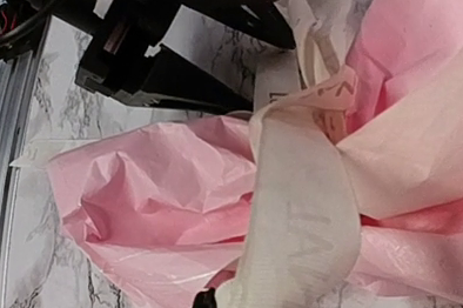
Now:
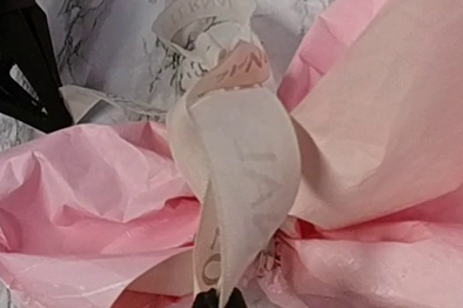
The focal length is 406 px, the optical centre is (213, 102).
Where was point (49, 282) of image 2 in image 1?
[143, 271]
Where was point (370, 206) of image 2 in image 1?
[415, 204]
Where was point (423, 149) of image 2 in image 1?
[462, 166]
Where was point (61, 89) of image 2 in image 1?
hidden
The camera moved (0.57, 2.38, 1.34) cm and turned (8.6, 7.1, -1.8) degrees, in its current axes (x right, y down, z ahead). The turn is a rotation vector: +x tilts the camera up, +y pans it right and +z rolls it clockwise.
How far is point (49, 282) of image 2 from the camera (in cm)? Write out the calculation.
Same point in image 1: (143, 271)
Lens distortion: too large to triangulate
Estimated depth ≈ 10.3 cm
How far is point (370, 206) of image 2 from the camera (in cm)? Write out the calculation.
Same point in image 1: (415, 204)
Lens distortion: too large to triangulate
Estimated depth ≈ 10.5 cm
